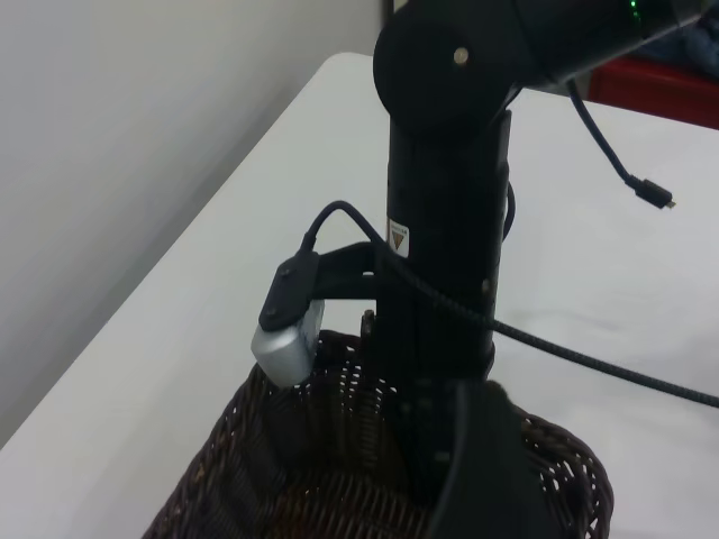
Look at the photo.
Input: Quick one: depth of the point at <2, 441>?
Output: 28.2 in
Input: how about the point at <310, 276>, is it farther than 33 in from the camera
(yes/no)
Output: no
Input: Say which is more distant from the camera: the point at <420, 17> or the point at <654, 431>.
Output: the point at <654, 431>
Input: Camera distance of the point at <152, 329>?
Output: 27.2 in
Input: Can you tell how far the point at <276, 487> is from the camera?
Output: 20.8 in
